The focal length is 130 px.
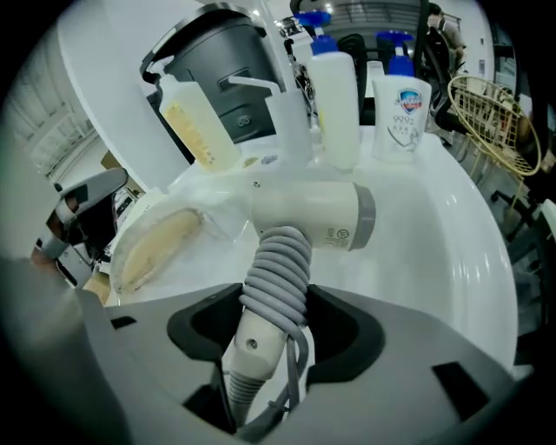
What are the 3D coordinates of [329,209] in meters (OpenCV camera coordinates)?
(0.040, -0.009, 0.096)

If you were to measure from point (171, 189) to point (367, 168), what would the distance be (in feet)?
1.774

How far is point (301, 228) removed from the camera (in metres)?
0.103

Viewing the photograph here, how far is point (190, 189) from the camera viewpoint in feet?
1.212

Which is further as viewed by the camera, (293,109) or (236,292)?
(293,109)

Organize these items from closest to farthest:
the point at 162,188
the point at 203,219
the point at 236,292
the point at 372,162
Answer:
the point at 236,292 < the point at 372,162 < the point at 203,219 < the point at 162,188

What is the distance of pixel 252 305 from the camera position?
0.266ft

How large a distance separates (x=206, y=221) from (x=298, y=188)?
0.248m

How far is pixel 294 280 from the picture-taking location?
3.64 inches

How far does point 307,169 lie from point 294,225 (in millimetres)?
135

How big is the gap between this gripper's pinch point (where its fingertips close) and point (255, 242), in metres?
0.217

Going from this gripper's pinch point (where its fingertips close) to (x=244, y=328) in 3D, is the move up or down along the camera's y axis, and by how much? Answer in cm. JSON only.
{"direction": "down", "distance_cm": 2.2}

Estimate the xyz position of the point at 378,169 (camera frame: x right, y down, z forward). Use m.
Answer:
(0.134, -0.070, 0.143)

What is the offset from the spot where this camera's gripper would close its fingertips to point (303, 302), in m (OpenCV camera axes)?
(0.027, 0.011, -0.015)

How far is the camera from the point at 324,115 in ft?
0.415

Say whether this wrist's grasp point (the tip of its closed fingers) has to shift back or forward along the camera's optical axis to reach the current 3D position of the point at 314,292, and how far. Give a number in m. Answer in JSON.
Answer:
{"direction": "back", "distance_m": 0.020}

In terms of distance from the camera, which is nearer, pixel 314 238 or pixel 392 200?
pixel 314 238

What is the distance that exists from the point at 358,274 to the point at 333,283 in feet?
0.164

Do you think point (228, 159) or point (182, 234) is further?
point (228, 159)

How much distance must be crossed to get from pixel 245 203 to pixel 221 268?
0.171 m

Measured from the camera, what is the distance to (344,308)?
60mm

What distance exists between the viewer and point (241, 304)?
9.3cm

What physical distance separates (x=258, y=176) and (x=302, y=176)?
95mm

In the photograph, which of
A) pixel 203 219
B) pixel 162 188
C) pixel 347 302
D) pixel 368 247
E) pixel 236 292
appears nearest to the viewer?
pixel 347 302

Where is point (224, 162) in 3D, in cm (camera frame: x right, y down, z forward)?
(-12.7, -13.9, 28.6)

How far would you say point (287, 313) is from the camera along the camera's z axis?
7.9cm

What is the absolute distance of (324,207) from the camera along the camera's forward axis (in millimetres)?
97
